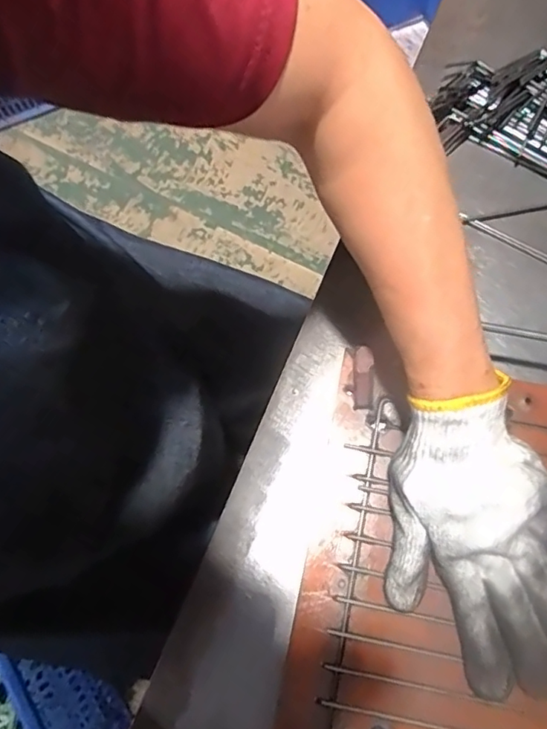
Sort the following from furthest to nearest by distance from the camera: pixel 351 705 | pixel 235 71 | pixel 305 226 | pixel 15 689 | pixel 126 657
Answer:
1. pixel 305 226
2. pixel 15 689
3. pixel 126 657
4. pixel 351 705
5. pixel 235 71

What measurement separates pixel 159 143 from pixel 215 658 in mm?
1250

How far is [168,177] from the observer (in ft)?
4.267

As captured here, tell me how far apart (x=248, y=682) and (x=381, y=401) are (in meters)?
0.207

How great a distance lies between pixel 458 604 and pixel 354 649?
72 mm

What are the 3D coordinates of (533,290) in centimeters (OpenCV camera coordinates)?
(20.7, -5.8, 41.4)

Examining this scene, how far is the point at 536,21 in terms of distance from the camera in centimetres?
50.2

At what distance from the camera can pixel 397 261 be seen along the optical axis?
0.282 m

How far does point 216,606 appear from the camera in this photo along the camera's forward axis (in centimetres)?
36.3

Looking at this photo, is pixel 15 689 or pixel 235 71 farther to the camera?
pixel 15 689

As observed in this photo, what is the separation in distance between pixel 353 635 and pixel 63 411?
22.5 cm

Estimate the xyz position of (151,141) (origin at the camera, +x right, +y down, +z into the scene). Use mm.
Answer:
(-291, -540, 1334)

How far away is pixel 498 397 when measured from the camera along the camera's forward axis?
1.017 ft

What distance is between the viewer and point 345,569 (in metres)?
0.349

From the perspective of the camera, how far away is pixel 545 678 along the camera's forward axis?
309 mm

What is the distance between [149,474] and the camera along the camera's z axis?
43.1 centimetres

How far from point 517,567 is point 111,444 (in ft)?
0.887

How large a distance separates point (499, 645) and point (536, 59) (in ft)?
1.558

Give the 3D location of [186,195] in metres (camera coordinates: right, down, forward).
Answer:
(-0.203, -0.400, 1.291)

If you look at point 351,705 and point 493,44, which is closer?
point 351,705

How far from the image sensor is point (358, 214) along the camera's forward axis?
0.278 m

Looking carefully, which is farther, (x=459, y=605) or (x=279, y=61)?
(x=459, y=605)

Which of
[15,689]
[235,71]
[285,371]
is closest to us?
[235,71]
